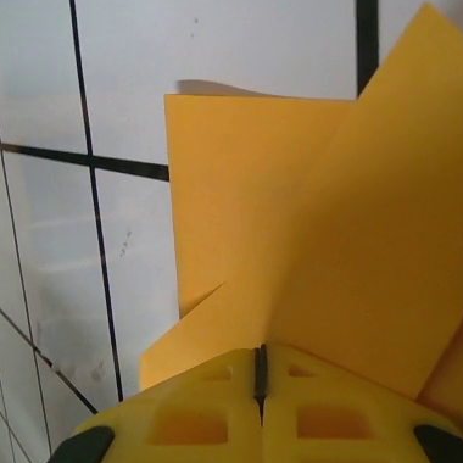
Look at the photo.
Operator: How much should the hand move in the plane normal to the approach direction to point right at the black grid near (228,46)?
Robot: It's 0.007 meters left and 0.057 meters up in the gripper's frame.
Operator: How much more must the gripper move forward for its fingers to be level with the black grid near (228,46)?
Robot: Around 0.025 meters to go.
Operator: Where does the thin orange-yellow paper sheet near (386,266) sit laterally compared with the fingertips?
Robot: Should be 0.018 meters right.
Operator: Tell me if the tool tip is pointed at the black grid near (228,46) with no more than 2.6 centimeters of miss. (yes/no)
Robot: No.
